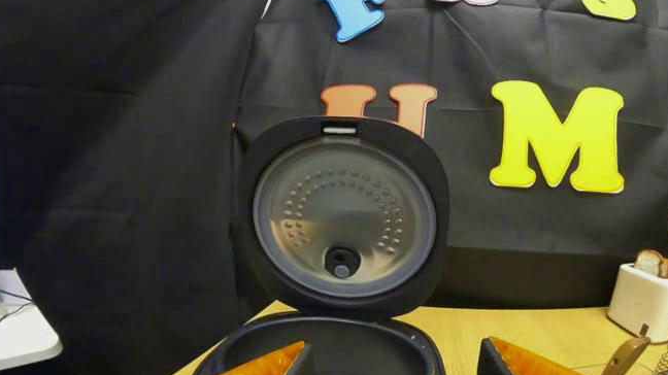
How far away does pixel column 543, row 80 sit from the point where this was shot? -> 24.3 inches.
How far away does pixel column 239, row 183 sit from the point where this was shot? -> 12.6 inches.
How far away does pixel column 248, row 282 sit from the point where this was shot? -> 35.2 inches.
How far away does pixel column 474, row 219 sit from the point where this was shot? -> 26.9 inches.
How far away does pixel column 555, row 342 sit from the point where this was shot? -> 17.9 inches.
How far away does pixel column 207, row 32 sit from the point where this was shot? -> 33.4 inches.
